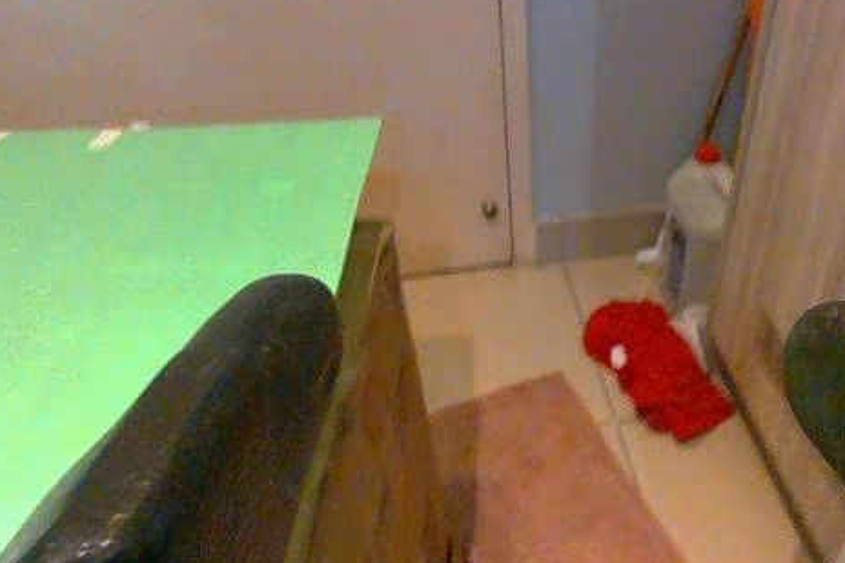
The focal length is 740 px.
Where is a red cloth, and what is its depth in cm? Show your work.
Position in the image: (665, 379)
Edges: (626, 390), (687, 344)
Span in pixels = sqrt((687 - 626)^2 + (390 - 344)^2) = 76 px
True span: about 11.0 cm
Depth = focal length * true span / span in pixels = 740 * 11.0 / 76 = 107.1 cm
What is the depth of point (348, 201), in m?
0.522
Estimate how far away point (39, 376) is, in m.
0.387
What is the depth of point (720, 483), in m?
0.924
